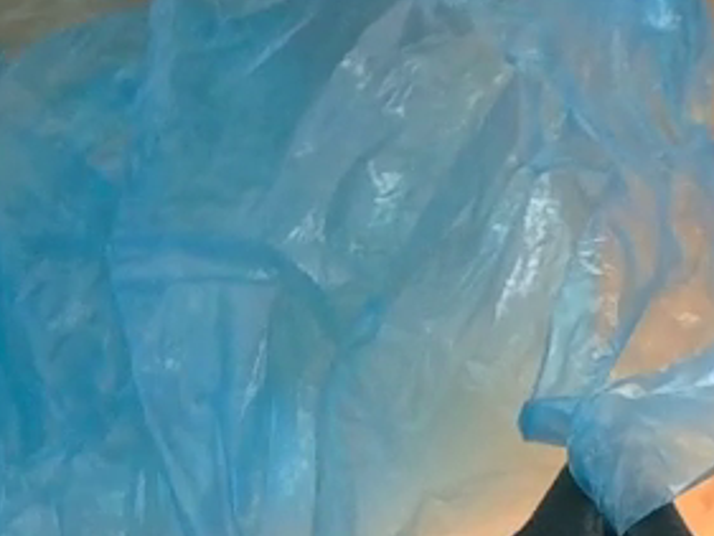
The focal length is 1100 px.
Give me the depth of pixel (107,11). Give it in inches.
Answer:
12.4 in.
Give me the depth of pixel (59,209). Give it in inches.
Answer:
12.1 in.
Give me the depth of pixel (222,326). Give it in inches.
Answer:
12.2 in.
